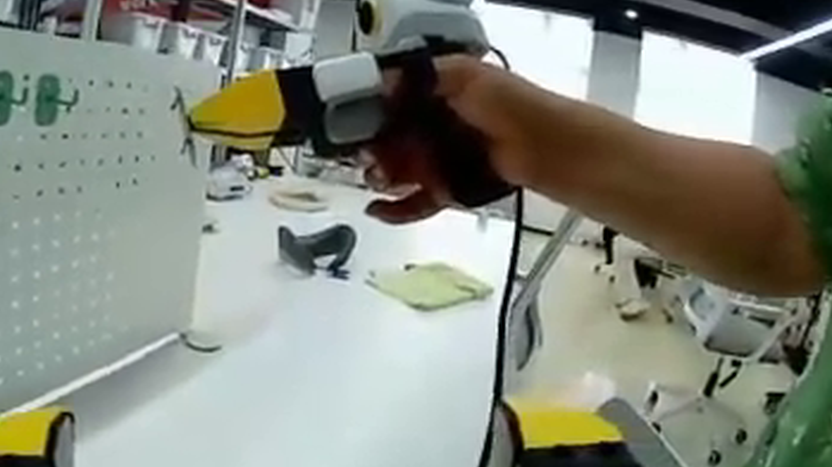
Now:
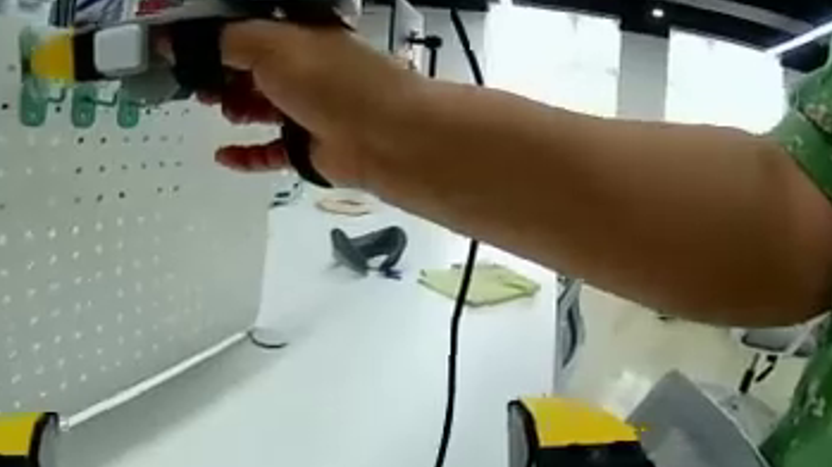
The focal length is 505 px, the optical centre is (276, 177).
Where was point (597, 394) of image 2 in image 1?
[563, 396]
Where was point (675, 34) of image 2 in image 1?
[648, 36]
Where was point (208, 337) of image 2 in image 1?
[140, 338]
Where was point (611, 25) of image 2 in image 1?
[584, 24]
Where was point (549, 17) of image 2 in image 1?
[522, 15]
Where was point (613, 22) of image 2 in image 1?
[587, 22]
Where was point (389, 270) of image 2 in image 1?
[337, 270]
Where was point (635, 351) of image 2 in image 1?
[596, 353]
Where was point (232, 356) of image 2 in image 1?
[162, 358]
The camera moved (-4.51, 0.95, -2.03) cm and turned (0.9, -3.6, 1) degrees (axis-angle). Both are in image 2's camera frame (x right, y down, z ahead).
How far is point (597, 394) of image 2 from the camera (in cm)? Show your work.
In image 1: (563, 396)
Lens distortion: too large to triangulate
Depth by eye ~ 184.1 cm
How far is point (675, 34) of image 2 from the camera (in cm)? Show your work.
In image 1: (648, 36)
Lens distortion: too large to triangulate
Depth by eye ~ 438.2 cm
